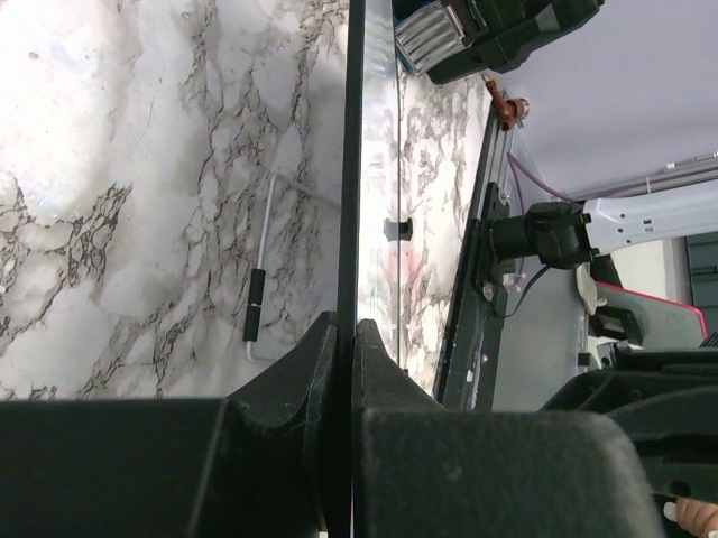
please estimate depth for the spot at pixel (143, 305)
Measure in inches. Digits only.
10.3
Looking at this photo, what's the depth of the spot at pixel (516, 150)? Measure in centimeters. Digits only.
82.3
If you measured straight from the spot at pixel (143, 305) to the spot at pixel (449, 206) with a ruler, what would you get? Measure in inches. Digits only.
16.5
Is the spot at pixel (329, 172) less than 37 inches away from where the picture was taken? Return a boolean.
true
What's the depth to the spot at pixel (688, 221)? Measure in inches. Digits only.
20.1
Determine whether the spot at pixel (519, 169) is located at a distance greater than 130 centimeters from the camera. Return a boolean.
false
